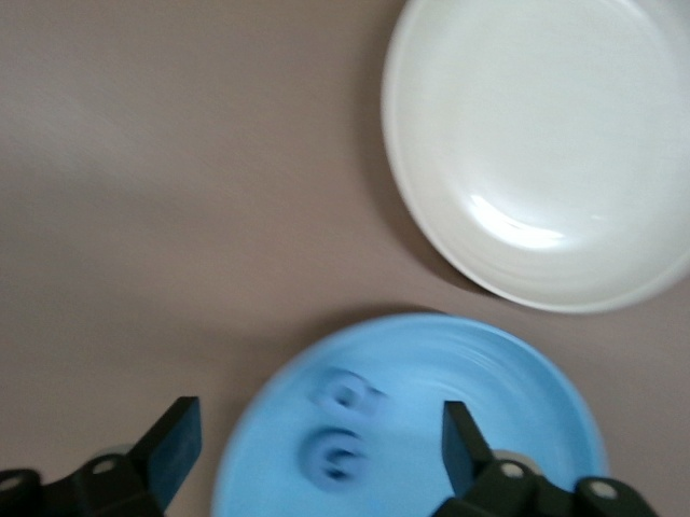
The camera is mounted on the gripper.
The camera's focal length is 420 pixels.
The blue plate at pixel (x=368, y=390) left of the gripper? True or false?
False.
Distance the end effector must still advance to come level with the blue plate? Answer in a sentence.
The remaining forward travel before the fingers are even with the blue plate is 2.1 inches.
